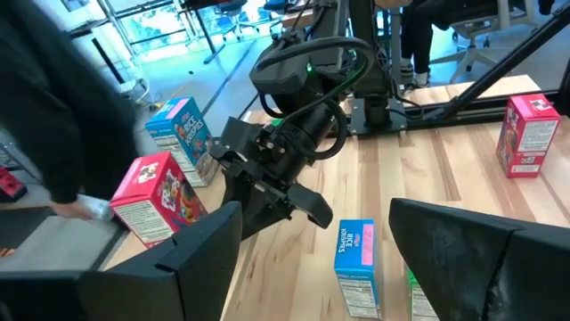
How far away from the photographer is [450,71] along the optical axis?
233.3 centimetres

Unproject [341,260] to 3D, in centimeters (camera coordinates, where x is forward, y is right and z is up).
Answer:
(33.9, 6.4, -11.4)

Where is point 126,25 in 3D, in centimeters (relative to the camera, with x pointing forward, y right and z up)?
(446.6, -251.5, 217.0)

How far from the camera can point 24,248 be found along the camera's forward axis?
2448mm

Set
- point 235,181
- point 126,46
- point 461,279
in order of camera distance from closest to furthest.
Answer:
point 461,279 < point 235,181 < point 126,46

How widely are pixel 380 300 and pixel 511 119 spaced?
1.228 ft

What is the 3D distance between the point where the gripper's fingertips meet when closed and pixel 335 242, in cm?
42.9

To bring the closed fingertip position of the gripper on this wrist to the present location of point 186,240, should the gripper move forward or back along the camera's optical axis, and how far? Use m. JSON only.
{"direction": "back", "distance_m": 0.037}

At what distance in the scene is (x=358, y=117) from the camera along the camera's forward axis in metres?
0.75

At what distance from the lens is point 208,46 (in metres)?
4.92

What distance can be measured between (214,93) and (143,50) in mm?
2114

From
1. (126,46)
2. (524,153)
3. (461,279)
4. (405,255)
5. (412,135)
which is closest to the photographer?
(461,279)

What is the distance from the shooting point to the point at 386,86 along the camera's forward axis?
61.8 cm

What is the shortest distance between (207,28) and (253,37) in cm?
75.6

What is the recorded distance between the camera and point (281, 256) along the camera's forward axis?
1.717ft

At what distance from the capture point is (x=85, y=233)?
2399mm

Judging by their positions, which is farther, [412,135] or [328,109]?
[412,135]

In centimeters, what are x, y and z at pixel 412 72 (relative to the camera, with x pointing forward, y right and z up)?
(212.8, 93.1, 67.8)

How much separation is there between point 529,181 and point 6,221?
4.07 m

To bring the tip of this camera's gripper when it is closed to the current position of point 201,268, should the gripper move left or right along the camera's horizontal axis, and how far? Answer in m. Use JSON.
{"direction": "left", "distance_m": 0.031}

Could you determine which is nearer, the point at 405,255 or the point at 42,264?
the point at 405,255

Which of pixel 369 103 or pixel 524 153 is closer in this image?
pixel 524 153

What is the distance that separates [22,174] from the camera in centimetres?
350.6

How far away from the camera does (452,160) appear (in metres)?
0.58

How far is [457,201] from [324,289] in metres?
0.28

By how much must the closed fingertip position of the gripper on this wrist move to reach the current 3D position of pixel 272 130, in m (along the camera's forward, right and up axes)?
(0.212, -0.027, 0.056)

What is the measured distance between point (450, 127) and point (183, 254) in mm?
728
